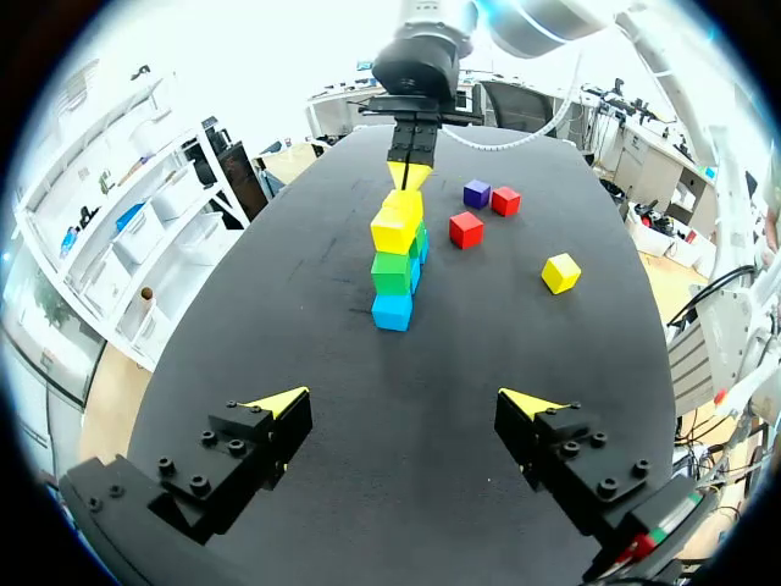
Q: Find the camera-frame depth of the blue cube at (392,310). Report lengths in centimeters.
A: Looks like 22.9 cm.
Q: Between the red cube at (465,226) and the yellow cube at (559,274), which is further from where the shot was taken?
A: The red cube, by depth.
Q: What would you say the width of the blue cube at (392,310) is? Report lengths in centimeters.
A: The blue cube at (392,310): about 3.4 cm.
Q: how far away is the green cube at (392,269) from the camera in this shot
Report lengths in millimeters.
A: 218 mm or so.
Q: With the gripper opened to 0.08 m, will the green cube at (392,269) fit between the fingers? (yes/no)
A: Yes.
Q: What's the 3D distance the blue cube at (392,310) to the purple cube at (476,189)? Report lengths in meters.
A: About 0.229 m.
